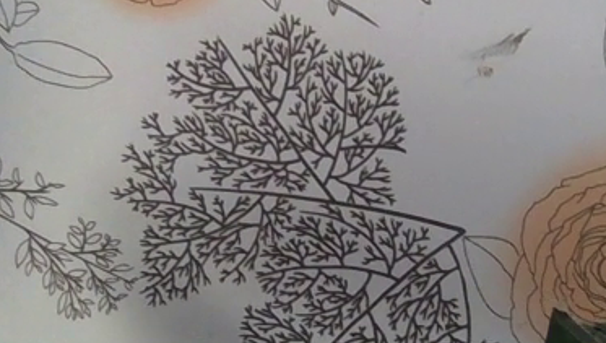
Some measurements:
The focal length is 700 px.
Give me the depth of the spot at (x=293, y=28). In centimetres, please. roughly 13.0 centimetres
Could you check if the spot at (x=49, y=28) is closer to the camera than 6 centimetres? True or false? false
Could you check if the spot at (x=18, y=0) is closer to the camera than 20 centimetres? True or false? true
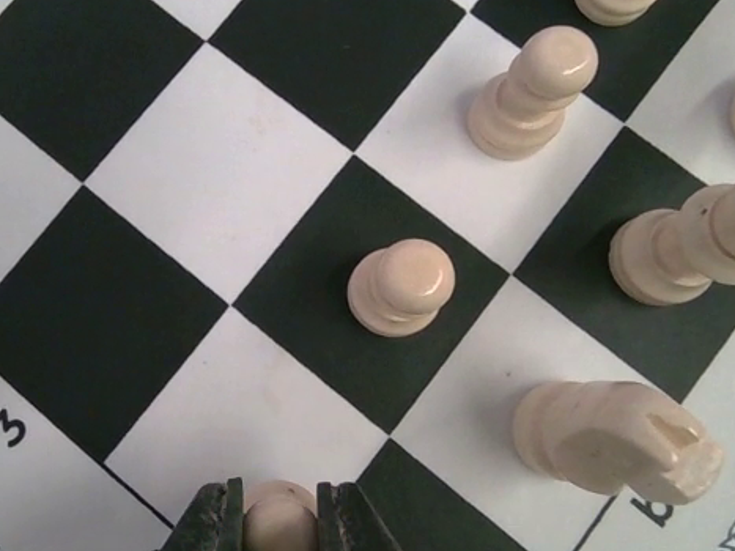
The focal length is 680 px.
Give me the depth of the spot at (x=370, y=120). In centimetres, please. roughly 13.3 centimetres
Could you check if the spot at (x=406, y=29) is closer to the camera than 6.9 centimetres? True or false? false
Could you check if the spot at (x=71, y=416) is closer to the camera than 20 centimetres? True or false? true
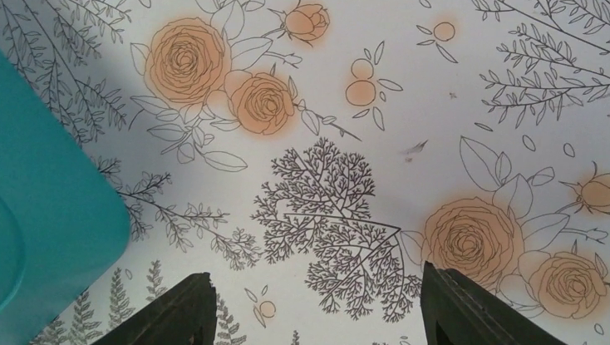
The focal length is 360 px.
Give me the depth of the spot at (x=297, y=342). In centimetres, please. roughly 15.8 centimetres
Could you check if the spot at (x=78, y=217) is closer to the camera than 7.5 centimetres? True or false? false
Could you check if the spot at (x=562, y=248) is closer to the camera than 11 centimetres? True or false? false
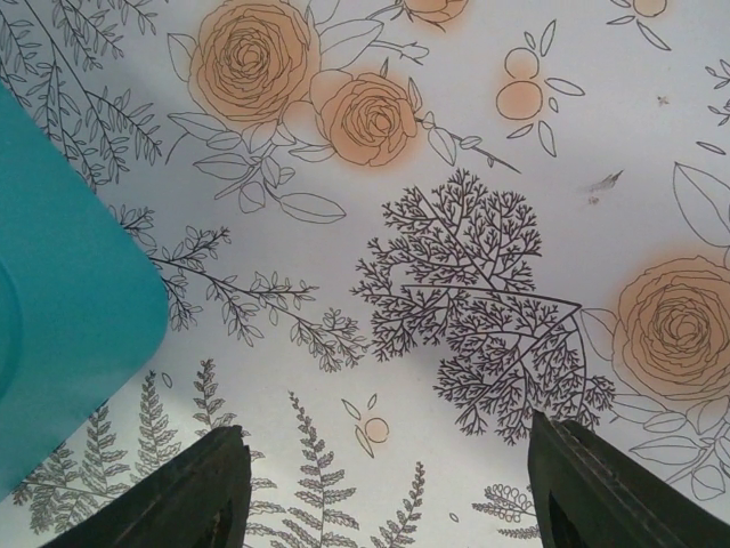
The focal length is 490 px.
Give me the depth of the spot at (x=47, y=287). In centimetres, please. roughly 11.2 centimetres
Could you check if the spot at (x=362, y=56) is closer to the camera than 9.2 centimetres? True or false? false
Could you check if the spot at (x=357, y=411) is closer to the camera than 10 centimetres? True or false? false
